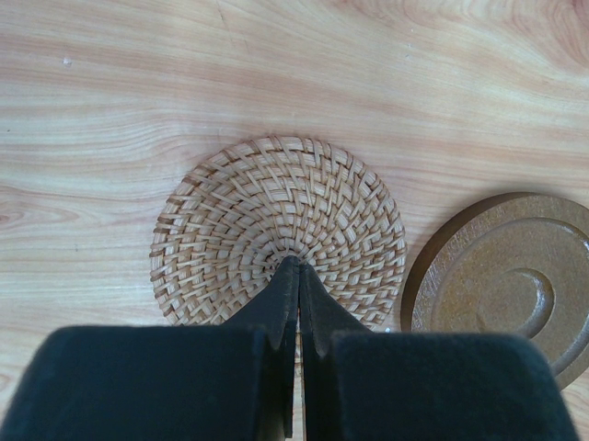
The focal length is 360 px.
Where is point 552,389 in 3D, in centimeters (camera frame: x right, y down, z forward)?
(2.2, 1.4, 3.1)

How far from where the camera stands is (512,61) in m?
0.149

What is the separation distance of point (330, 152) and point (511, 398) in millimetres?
121

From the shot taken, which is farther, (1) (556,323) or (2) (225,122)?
(1) (556,323)

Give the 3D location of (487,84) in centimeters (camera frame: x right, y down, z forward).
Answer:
(7.9, -5.9, 15.0)

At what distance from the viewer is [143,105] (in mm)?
132

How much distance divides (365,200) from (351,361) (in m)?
0.122

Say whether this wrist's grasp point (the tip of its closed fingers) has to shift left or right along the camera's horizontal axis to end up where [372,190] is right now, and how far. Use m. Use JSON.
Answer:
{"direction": "right", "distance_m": 0.031}

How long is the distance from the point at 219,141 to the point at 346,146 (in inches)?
2.01

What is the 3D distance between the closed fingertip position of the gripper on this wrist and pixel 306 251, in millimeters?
8

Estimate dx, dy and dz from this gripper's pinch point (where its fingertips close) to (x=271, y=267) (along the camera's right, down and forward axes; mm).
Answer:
(-11, 0, 2)

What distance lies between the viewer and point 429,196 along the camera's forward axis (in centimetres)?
15.8

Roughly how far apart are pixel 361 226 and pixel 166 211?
0.079 metres

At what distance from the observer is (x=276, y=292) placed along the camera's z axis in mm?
105

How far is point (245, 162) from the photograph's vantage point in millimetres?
138

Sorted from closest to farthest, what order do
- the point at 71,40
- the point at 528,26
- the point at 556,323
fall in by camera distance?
the point at 71,40 < the point at 528,26 < the point at 556,323

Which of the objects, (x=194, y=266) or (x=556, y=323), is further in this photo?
(x=556, y=323)

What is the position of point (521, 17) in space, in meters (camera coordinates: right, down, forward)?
(0.091, -0.084, 0.145)

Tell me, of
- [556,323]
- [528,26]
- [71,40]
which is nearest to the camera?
[71,40]

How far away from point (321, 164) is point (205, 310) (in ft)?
0.251

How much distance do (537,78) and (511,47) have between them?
0.018 m

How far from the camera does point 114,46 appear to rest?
4.98 inches

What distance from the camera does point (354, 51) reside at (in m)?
0.139

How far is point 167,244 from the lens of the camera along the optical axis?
14.1 centimetres

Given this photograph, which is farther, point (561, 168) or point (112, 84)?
point (561, 168)

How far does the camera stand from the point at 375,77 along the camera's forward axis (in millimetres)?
143

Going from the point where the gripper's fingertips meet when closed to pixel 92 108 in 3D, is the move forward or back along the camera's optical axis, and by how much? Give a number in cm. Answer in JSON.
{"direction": "back", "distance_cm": 1.9}
